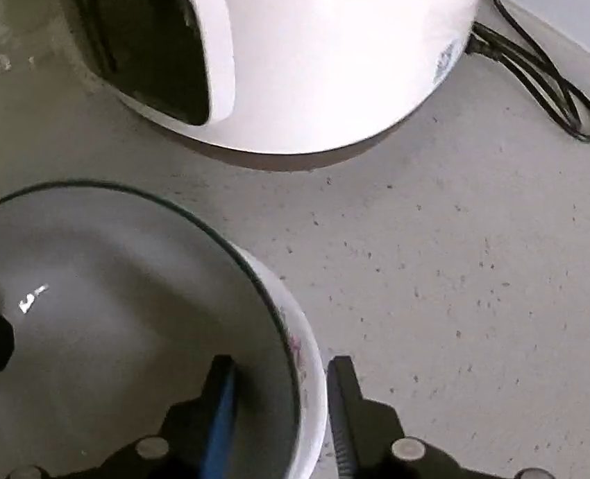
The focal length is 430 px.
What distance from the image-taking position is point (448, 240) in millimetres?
222

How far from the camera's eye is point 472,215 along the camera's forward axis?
0.229 metres

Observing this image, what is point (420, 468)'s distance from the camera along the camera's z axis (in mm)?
71

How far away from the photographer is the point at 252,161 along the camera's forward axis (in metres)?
0.228

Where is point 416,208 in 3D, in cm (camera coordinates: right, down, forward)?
(6.7, -1.8, 23.1)

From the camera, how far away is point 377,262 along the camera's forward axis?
21.6 centimetres

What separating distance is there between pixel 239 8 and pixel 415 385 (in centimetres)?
17.6

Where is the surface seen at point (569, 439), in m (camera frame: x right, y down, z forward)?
(0.144, 0.099, 0.169)

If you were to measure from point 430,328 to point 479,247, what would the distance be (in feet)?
0.185

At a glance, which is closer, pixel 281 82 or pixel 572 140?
pixel 281 82

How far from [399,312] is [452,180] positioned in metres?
0.090

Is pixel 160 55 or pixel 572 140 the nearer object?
pixel 160 55

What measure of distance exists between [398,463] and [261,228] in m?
0.162

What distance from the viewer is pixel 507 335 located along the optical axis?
196 mm

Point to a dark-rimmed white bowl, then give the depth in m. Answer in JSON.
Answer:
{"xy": [98, 355], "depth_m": 0.156}

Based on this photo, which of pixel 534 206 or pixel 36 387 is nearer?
pixel 36 387

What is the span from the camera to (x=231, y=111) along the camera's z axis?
178 mm

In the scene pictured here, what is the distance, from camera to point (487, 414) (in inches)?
6.99

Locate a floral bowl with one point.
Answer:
(305, 376)
